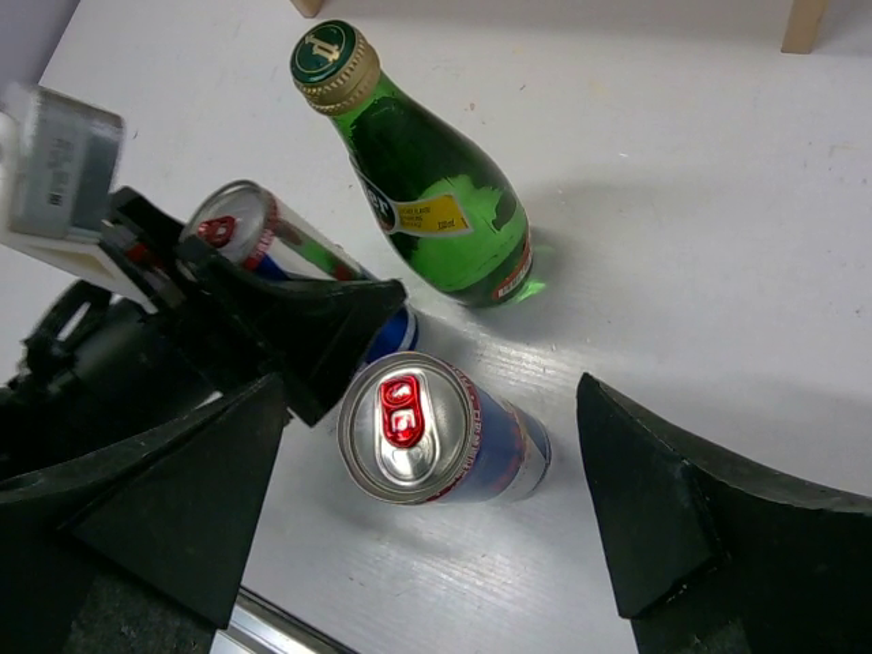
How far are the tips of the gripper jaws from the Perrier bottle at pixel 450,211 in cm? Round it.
10
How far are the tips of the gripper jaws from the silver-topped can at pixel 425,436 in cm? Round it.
2
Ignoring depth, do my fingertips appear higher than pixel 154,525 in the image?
yes
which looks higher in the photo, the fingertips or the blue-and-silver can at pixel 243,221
the blue-and-silver can at pixel 243,221
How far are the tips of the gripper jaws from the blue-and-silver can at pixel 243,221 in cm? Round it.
12
